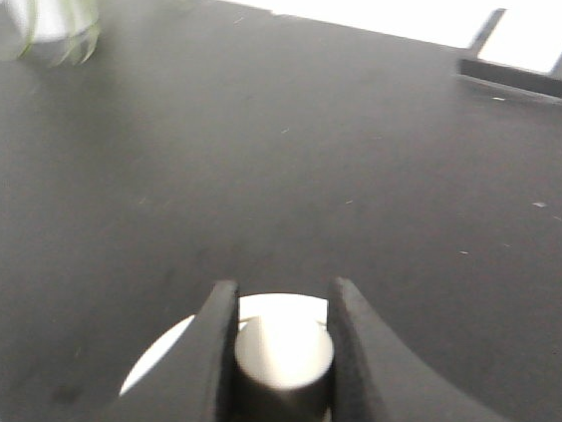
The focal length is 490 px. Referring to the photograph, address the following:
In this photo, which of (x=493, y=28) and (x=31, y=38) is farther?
(x=31, y=38)

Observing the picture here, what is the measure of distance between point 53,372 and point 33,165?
327 millimetres

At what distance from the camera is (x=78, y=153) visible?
621 mm

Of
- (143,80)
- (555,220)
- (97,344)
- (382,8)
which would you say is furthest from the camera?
(382,8)

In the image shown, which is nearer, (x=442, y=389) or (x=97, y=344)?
(x=442, y=389)

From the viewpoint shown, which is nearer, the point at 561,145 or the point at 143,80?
the point at 561,145

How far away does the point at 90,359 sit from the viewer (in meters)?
0.374

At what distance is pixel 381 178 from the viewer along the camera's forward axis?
1.705ft

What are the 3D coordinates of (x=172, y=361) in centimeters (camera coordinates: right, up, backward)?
(-1.8, -2.5, -8.3)

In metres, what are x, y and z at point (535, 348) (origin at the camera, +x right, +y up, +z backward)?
(0.176, -0.095, -0.345)

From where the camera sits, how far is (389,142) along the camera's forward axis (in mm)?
573

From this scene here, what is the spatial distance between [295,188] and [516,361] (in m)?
0.264

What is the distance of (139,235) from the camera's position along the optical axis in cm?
48.1

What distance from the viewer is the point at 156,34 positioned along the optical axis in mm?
954

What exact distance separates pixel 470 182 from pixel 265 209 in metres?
0.210

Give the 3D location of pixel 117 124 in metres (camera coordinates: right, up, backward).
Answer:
(-0.225, 0.120, -0.673)

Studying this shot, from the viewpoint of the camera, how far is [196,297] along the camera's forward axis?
411mm

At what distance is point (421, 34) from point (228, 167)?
1.477ft

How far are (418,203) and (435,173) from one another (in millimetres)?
57

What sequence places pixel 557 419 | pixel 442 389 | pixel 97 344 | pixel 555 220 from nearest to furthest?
pixel 442 389, pixel 557 419, pixel 97 344, pixel 555 220

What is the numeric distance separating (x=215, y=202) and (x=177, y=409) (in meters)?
0.448

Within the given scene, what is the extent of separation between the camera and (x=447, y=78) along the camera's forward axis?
690 millimetres

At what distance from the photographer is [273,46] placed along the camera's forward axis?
33.62 inches
